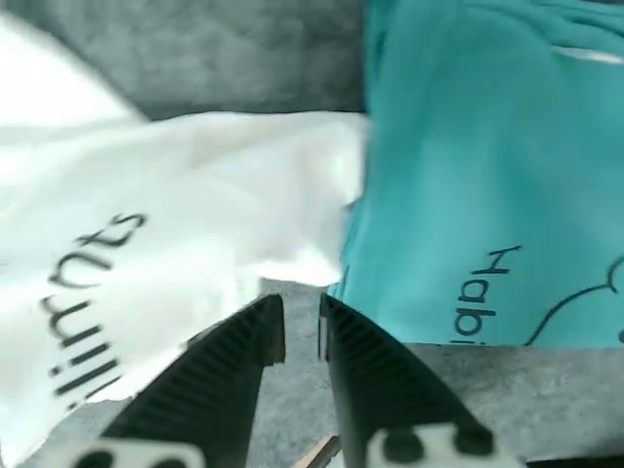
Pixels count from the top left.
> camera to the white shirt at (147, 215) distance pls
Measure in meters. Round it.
approximately 0.13m
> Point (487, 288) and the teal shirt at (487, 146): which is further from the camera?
point (487, 288)
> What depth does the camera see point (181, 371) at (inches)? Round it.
approximately 4in
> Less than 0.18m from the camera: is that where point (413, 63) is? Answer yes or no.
yes
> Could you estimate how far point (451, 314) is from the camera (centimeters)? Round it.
approximately 20cm
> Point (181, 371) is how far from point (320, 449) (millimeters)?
approximately 178mm
